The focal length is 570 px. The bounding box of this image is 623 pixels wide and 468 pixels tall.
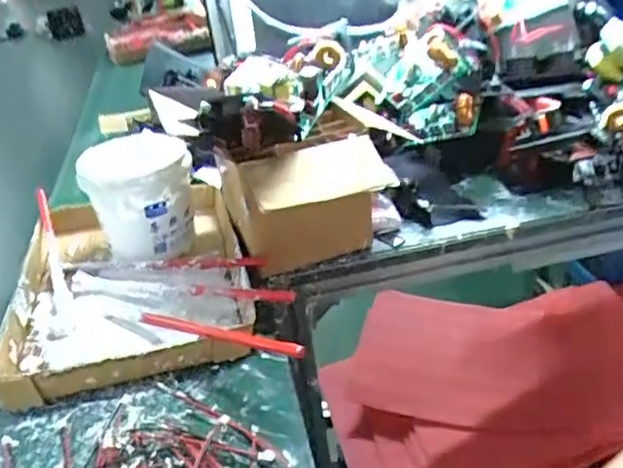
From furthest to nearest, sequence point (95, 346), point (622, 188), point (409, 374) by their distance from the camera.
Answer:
point (409, 374), point (622, 188), point (95, 346)

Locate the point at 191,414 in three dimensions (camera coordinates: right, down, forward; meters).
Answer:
(-0.101, 0.152, 0.481)

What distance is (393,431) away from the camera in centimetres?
97.9

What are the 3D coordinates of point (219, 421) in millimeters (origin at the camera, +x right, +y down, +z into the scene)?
(-74, 150, 459)

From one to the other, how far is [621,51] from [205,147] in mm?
518

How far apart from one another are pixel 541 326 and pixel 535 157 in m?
0.488

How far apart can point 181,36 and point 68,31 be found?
0.453m

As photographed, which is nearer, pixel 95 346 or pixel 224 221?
pixel 95 346

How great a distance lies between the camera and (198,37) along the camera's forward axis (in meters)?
2.013

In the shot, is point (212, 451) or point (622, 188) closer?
point (212, 451)

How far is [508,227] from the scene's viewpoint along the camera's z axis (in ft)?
2.152

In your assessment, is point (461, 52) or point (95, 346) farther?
point (461, 52)

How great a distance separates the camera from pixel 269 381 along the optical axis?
0.505 meters

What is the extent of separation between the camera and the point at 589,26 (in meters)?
0.741

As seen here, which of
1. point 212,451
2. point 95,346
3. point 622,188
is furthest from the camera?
point 622,188

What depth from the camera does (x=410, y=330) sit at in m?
1.085

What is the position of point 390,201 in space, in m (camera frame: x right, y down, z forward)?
(0.096, -0.039, 0.696)

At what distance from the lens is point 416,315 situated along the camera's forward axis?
3.575 feet

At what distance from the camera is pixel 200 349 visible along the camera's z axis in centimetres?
51.7

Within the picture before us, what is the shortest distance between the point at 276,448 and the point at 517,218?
0.394 m

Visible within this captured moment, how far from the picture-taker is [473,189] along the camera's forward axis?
2.382 feet

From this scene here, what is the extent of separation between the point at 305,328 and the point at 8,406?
0.327 m

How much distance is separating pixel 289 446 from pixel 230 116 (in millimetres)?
296
